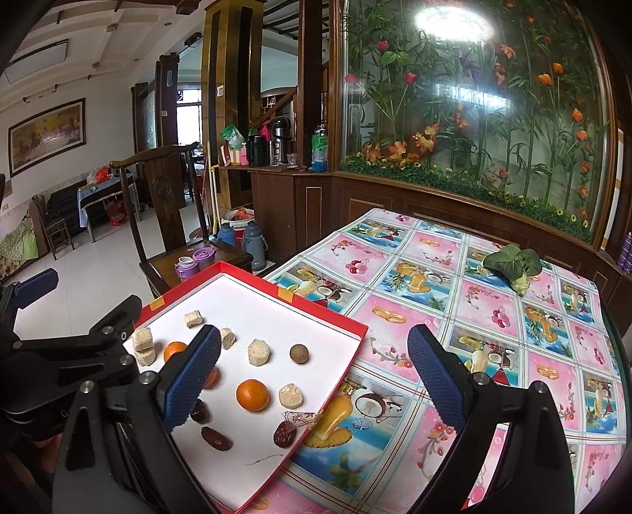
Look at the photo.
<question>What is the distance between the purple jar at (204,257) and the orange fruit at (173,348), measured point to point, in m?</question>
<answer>roughly 0.437 metres</answer>
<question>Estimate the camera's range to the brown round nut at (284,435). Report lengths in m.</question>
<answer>roughly 0.177 metres</answer>
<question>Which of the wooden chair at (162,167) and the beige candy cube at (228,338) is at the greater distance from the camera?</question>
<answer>the wooden chair</answer>
